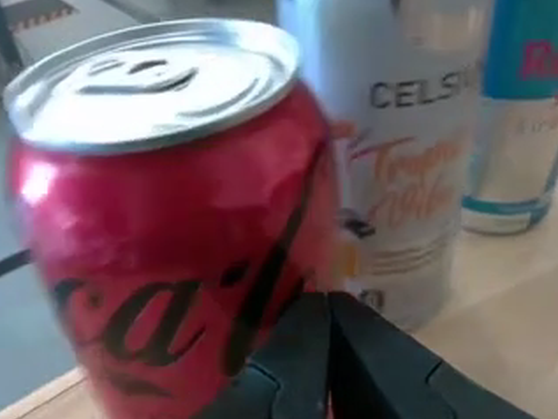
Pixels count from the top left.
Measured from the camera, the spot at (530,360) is 192 mm away.
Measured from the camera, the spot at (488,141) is 215 mm away.
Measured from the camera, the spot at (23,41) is 3053 mm away.
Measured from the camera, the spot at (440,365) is 74 mm away.
